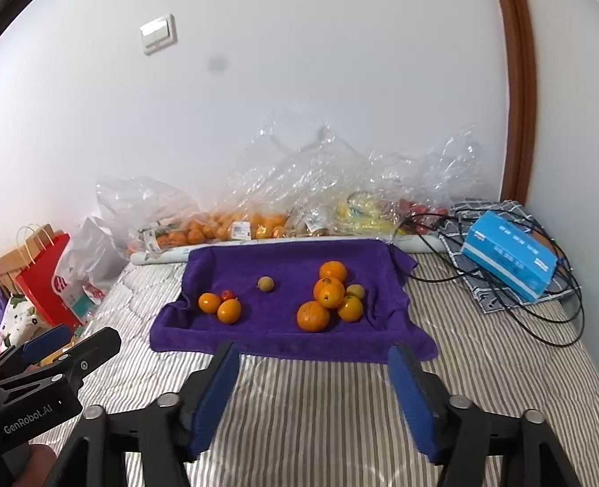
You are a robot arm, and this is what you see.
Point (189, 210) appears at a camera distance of 24 in.
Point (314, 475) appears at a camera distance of 8 in.
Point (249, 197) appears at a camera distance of 23 in.
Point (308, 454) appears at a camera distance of 8 in.
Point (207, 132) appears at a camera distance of 22 in.
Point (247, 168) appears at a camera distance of 22 in.
